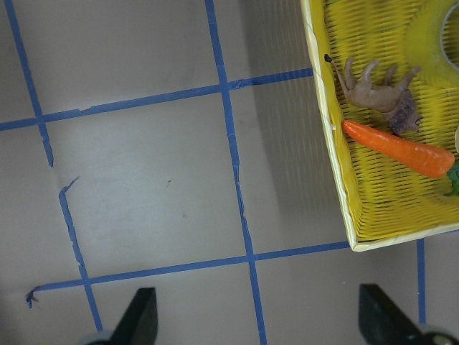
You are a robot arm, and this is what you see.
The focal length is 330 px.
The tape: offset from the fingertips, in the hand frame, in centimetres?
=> Estimate: 19.6 cm right, 17.4 cm up and 22.0 cm forward.
